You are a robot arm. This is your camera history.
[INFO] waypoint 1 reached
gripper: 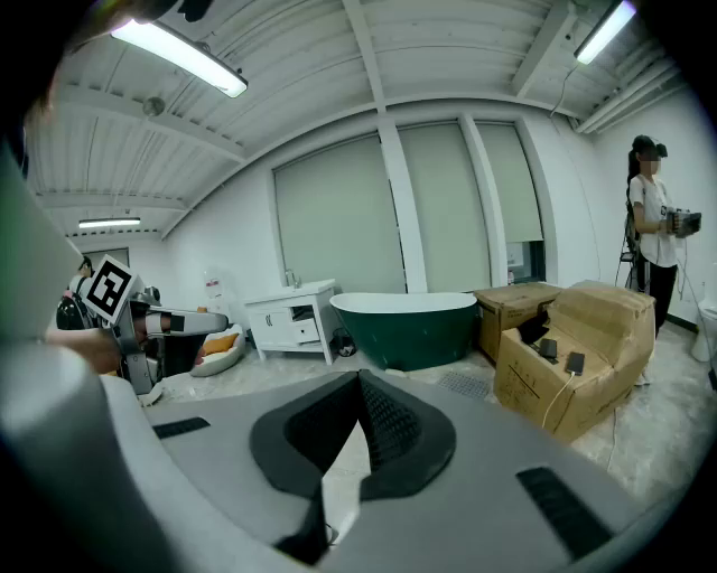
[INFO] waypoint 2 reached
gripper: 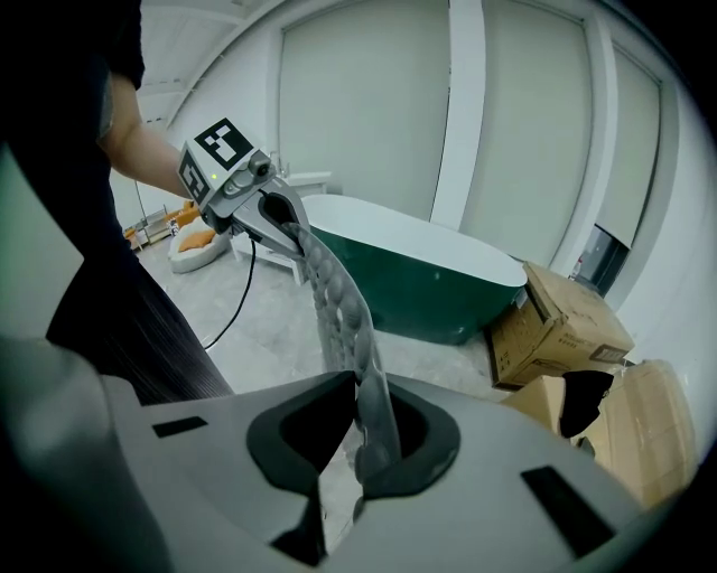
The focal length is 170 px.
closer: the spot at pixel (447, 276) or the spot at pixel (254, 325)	the spot at pixel (447, 276)
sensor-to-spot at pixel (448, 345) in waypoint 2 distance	0.92 m
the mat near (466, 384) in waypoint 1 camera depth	0.99 m
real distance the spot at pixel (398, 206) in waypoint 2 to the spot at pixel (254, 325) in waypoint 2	1.36 m
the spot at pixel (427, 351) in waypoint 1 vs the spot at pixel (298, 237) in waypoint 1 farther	the spot at pixel (298, 237) in waypoint 1
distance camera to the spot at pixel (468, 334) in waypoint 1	1.23 m
